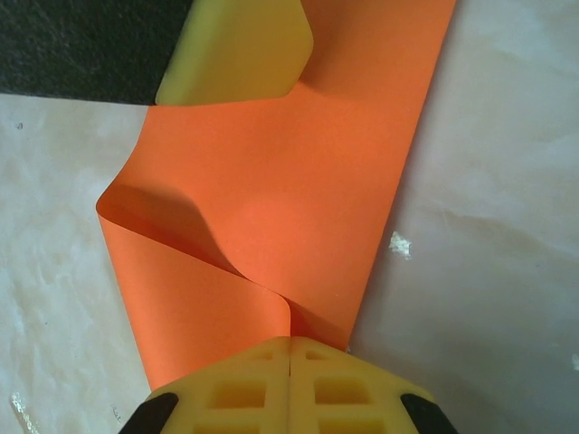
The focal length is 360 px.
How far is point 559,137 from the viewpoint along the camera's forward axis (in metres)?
0.08

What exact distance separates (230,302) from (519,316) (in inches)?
2.95

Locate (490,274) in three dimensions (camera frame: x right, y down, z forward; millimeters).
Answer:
(46, 12, 81)

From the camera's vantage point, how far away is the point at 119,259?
0.401ft

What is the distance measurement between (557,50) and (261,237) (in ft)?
0.28

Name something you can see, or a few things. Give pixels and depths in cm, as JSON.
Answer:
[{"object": "orange paper", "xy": [298, 181], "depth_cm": 10.2}]

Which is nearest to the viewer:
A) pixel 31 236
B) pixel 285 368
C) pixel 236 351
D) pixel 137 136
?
pixel 285 368

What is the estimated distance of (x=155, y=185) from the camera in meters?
0.12

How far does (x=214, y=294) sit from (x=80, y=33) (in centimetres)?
8.0

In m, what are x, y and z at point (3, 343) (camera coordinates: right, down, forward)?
(-0.124, 0.053, 0.152)

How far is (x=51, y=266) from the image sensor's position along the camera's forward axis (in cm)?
14.4

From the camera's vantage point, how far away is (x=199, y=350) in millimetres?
108

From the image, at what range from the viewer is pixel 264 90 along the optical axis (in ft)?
0.26

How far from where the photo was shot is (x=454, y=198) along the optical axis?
0.280 ft

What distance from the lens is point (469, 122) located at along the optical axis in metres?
0.09

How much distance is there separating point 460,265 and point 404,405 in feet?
0.12

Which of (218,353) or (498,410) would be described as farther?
(218,353)

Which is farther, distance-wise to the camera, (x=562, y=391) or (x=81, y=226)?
(x=81, y=226)
